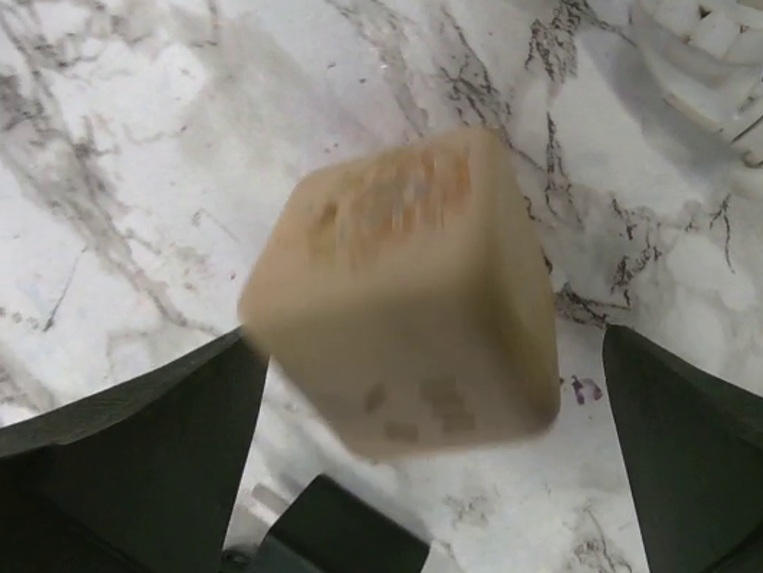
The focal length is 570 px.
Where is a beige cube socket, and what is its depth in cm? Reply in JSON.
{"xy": [406, 290], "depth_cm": 10.4}
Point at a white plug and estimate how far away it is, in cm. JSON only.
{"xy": [708, 9], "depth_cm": 10.6}
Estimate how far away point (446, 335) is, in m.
0.108
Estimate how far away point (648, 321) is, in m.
0.167
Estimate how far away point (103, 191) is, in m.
0.203
